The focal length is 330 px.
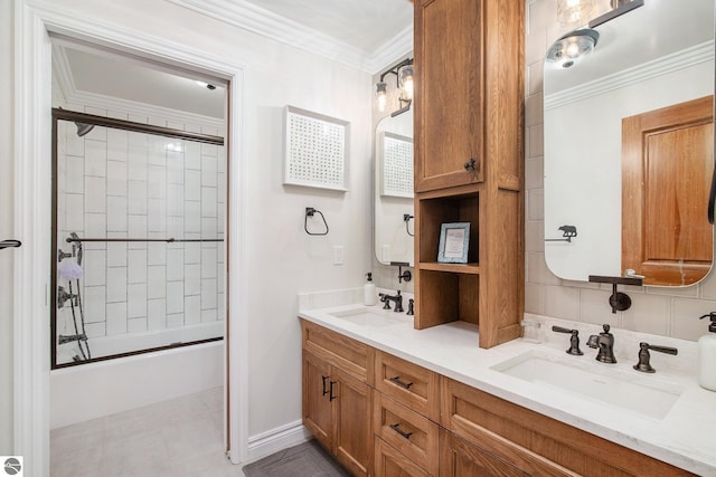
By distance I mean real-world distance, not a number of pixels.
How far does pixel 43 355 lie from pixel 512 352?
200cm

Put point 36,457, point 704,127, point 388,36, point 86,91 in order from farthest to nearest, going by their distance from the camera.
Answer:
point 86,91 → point 388,36 → point 36,457 → point 704,127

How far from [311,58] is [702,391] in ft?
7.84

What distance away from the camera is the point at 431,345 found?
1.36 m

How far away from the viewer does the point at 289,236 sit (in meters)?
2.05

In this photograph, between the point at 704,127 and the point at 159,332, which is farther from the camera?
the point at 159,332

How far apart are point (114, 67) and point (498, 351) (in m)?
3.15

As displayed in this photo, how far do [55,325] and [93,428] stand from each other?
0.82 meters

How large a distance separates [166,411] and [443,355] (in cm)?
226

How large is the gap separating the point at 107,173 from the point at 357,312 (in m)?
2.69

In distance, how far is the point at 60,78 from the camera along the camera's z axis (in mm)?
2518

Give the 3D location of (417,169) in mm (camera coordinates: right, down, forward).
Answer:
(297, -344, 1626)

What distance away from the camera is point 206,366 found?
109 inches

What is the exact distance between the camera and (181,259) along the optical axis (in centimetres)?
341

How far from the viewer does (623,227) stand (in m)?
1.19

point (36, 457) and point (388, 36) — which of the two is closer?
point (36, 457)

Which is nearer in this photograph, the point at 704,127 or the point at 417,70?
the point at 704,127

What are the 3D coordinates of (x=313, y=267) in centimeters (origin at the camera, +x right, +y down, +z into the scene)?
(-29, 19, 214)

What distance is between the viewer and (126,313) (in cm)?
311

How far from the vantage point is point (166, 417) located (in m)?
2.34

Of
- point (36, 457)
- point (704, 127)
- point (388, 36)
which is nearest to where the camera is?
point (704, 127)

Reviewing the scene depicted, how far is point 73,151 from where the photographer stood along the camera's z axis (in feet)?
9.40

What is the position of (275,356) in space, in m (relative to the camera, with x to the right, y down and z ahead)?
(-0.50, 0.72, 1.99)
